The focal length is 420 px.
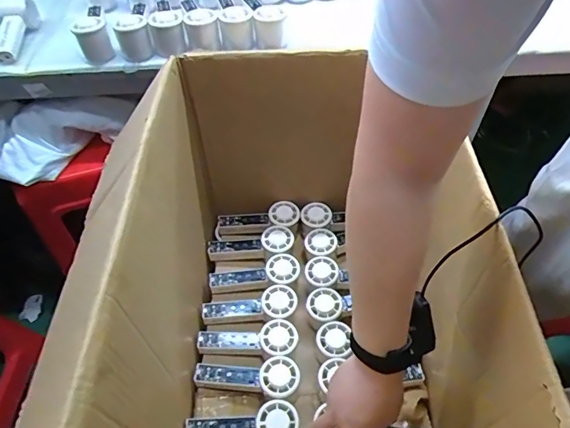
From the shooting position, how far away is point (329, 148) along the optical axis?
70.8 cm

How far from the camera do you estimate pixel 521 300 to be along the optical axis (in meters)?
0.35

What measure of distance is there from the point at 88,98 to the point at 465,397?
2.651 ft

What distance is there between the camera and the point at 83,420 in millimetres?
295

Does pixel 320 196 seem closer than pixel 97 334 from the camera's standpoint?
No

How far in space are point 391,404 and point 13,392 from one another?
1.02 m

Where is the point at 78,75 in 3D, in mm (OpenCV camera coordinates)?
(-380, -255, 783)

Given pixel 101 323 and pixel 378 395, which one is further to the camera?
pixel 378 395

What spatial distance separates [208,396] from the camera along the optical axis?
63.5 cm

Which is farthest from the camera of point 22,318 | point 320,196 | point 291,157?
point 22,318

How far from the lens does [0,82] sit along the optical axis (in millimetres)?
798

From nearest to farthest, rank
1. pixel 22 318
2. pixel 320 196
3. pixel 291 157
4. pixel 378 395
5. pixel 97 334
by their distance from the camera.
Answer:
pixel 97 334 → pixel 378 395 → pixel 291 157 → pixel 320 196 → pixel 22 318

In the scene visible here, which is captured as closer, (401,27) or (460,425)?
(401,27)

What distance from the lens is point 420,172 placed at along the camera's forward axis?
336mm

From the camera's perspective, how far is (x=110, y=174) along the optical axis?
1.936ft

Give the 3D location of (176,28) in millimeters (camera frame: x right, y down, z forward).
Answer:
(-187, -320, 732)

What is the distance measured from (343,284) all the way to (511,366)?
14.45 inches

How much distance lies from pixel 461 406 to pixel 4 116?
0.99 m

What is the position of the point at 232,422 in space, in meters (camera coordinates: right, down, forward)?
(-0.071, 0.283, 0.577)

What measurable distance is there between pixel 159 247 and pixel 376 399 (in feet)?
1.01

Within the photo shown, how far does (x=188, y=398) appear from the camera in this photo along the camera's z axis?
1.919 ft

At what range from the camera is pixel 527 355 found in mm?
344

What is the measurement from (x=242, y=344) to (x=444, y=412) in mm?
299
